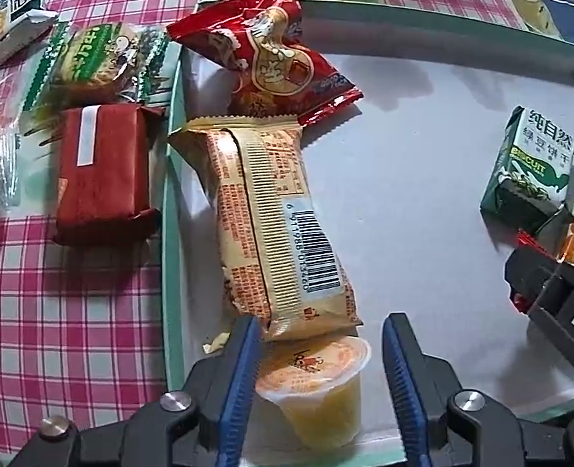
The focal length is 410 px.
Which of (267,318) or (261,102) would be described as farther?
(261,102)

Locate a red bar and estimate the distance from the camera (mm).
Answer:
[103, 171], 171 mm

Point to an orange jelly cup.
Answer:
(316, 393)

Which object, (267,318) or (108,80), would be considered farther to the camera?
(108,80)

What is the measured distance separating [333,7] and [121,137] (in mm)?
138

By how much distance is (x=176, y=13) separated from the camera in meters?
0.233

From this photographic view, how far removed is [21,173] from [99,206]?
0.076 m

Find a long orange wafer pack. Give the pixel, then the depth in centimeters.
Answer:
(277, 221), 15.5 centimeters

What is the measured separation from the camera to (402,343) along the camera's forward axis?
0.328ft

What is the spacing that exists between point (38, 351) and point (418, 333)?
0.184 m

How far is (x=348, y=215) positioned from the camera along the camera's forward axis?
7.77 inches

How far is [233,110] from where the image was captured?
18.9cm

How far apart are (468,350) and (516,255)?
5.5 cm

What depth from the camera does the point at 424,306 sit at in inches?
7.34

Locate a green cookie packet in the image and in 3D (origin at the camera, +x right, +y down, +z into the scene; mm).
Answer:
(99, 61), at (-104, -92, 194)

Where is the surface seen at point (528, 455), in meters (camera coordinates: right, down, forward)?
(0.047, 0.045, 0.062)

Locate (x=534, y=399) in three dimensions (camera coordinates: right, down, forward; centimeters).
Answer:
(12.9, 9.0, 17.5)

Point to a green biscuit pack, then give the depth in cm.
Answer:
(530,164), 18.7 cm

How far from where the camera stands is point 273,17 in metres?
0.174

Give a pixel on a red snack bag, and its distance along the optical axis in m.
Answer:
(270,55), 0.172 m

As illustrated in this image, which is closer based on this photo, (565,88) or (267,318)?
(267,318)

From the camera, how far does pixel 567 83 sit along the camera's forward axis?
24.6 cm

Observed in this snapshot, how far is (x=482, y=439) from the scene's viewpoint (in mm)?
63
